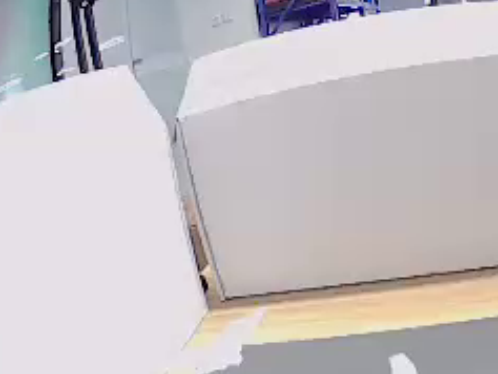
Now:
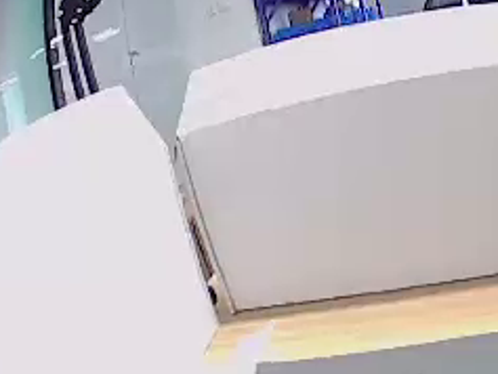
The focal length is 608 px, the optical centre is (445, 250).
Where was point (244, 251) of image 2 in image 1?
[237, 236]
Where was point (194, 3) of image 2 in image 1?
[197, 15]
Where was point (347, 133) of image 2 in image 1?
[343, 120]
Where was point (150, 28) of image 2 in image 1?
[153, 37]
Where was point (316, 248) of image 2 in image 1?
[307, 235]
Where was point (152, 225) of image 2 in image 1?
[147, 202]
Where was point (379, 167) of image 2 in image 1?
[373, 154]
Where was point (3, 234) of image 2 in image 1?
[2, 185]
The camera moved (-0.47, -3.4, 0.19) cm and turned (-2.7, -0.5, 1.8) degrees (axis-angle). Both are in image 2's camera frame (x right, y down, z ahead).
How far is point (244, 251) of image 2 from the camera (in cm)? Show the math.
In image 1: (237, 236)
Lens distortion: too large to triangulate
Estimated depth ≈ 55.0 cm
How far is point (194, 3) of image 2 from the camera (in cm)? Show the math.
In image 1: (197, 15)
Lens distortion: too large to triangulate
Estimated depth ≈ 405.5 cm
